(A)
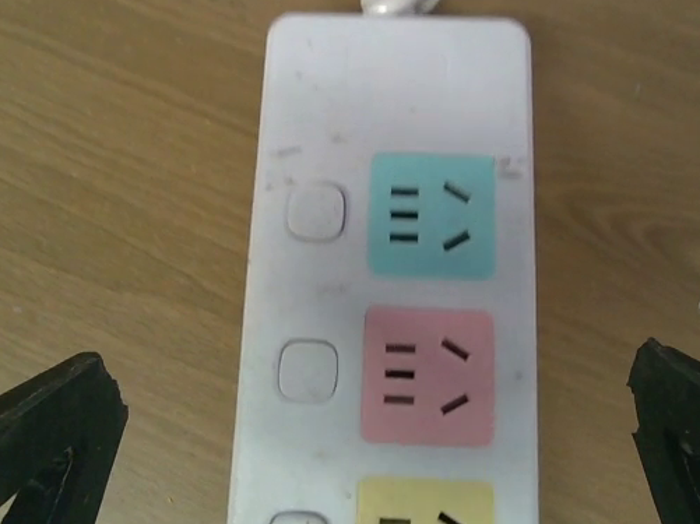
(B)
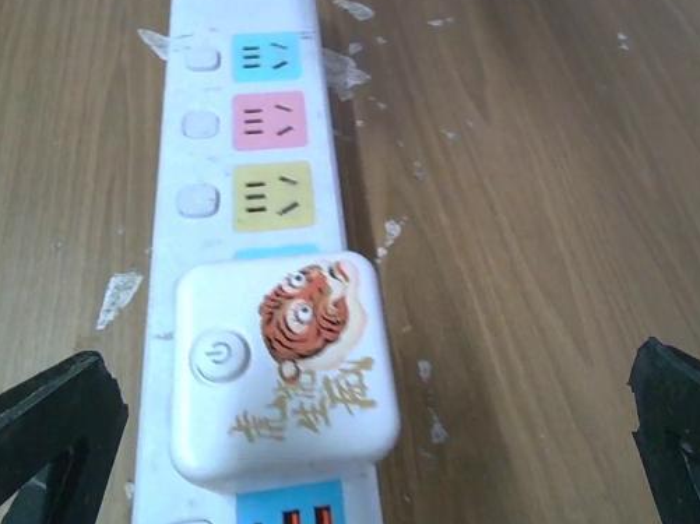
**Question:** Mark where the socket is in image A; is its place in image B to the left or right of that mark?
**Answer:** left

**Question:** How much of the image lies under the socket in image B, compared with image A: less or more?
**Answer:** more

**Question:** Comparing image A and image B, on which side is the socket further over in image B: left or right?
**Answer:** left

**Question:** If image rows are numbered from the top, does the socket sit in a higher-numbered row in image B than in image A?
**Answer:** no

